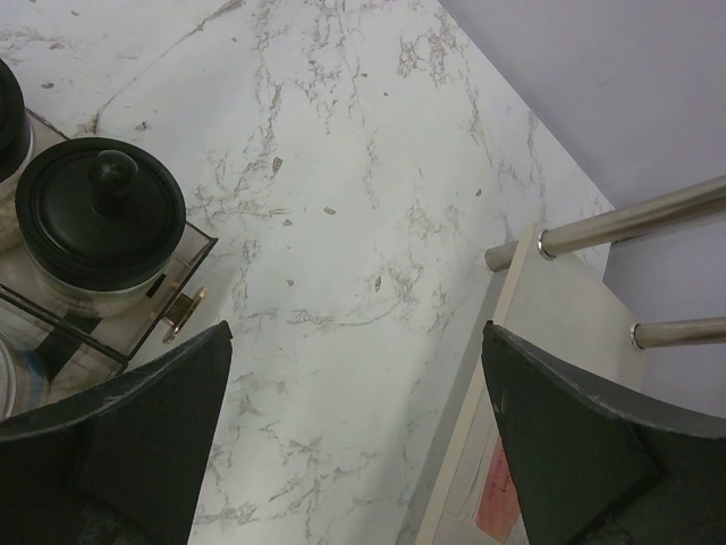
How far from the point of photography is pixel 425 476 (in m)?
0.367

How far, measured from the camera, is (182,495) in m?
0.108

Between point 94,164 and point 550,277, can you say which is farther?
point 550,277

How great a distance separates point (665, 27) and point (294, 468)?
54.4 centimetres

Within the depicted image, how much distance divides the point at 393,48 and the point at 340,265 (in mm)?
246

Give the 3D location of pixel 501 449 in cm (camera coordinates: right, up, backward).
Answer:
(10.1, -12.6, -31.5)

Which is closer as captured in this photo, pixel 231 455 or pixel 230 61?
pixel 231 455

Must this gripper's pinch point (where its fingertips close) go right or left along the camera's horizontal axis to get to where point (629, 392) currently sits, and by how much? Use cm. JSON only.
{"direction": "right", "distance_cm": 5.6}

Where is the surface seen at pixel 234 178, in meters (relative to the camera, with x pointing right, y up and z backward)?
(-0.095, 0.071, -0.333)

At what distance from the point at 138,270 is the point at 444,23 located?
472 millimetres

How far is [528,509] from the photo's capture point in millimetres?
109

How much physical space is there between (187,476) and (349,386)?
241mm

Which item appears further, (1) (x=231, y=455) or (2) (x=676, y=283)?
(2) (x=676, y=283)

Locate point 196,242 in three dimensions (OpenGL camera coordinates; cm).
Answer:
(-11.3, 2.1, -30.5)

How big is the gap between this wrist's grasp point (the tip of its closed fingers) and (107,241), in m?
0.109

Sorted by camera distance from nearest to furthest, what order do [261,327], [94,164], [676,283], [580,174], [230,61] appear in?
[94,164]
[261,327]
[230,61]
[676,283]
[580,174]

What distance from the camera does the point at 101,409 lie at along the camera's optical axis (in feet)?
0.264

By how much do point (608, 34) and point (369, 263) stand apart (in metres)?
0.372

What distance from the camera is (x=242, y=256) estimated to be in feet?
1.063

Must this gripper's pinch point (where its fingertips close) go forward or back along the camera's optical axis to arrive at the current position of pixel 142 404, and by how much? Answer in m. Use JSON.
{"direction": "back", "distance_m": 0.060}

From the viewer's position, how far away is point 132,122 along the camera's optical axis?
0.302 meters

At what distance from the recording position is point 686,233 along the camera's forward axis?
584 millimetres

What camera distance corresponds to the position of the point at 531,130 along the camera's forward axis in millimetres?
558

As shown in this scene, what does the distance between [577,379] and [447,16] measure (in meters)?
0.533

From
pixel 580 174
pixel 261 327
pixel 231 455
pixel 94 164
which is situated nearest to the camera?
pixel 94 164

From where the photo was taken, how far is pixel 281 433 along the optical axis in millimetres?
312

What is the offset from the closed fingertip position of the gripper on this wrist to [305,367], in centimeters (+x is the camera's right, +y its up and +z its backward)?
(-3.9, -4.9, -18.3)
